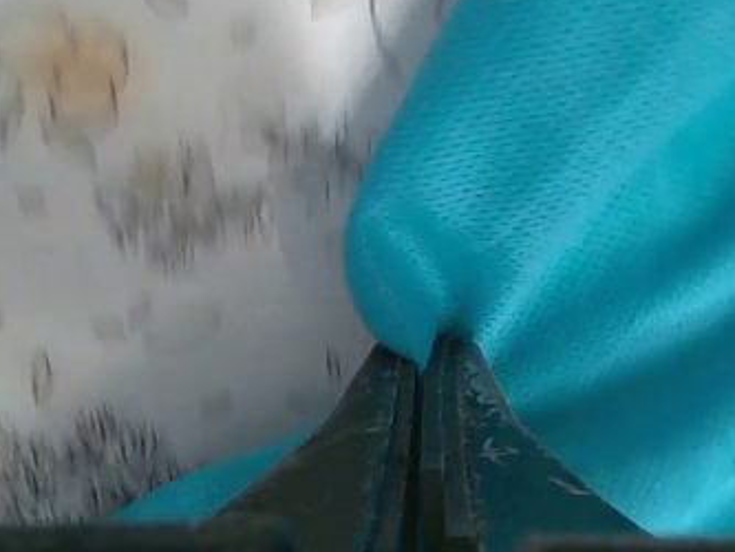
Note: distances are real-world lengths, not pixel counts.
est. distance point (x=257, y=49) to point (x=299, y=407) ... 6 centimetres
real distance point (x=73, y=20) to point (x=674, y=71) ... 8 centimetres
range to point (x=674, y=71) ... 13 centimetres
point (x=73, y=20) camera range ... 12 centimetres
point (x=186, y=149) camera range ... 13 centimetres
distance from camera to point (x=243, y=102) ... 13 centimetres
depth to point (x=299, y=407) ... 15 centimetres
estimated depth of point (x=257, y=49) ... 13 centimetres
